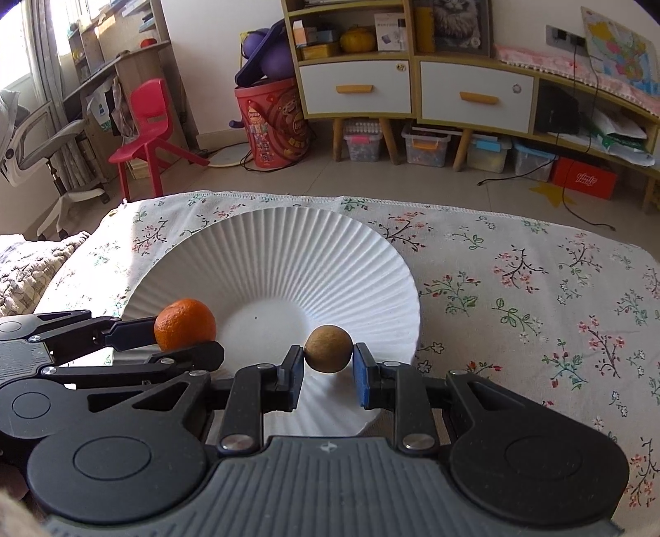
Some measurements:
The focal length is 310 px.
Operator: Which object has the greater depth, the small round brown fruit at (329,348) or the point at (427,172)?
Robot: the point at (427,172)
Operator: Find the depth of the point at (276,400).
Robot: approx. 3.6in
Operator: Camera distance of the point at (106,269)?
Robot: approx. 12.0in
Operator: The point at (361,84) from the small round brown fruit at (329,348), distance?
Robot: approx. 37.7in
